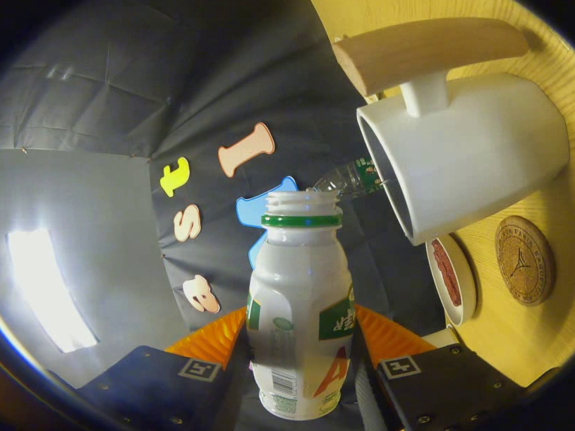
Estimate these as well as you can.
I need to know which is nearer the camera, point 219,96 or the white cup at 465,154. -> the white cup at 465,154
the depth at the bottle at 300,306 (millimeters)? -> approximately 91 millimeters
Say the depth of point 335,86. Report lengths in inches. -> approximately 28.8 inches
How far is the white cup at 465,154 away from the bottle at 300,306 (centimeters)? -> approximately 9.0 centimeters
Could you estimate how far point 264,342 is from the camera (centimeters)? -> approximately 9.8 centimeters
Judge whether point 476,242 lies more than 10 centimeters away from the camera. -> yes
